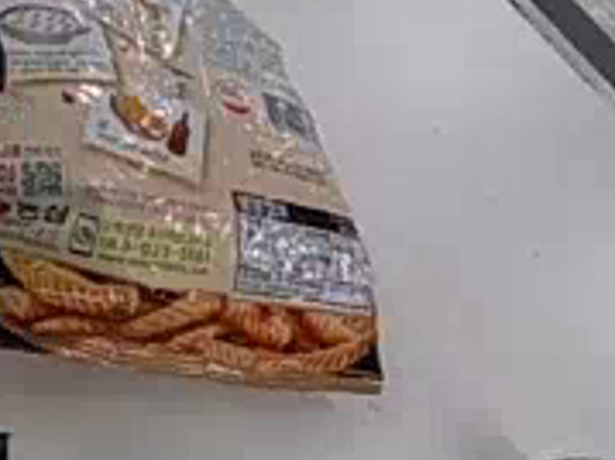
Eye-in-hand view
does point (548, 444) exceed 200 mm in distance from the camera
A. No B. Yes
B.
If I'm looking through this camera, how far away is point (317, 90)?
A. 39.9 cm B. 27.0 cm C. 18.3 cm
A.
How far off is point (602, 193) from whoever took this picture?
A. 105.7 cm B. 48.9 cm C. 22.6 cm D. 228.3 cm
B.
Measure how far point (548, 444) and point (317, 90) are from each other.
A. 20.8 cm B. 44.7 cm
A.
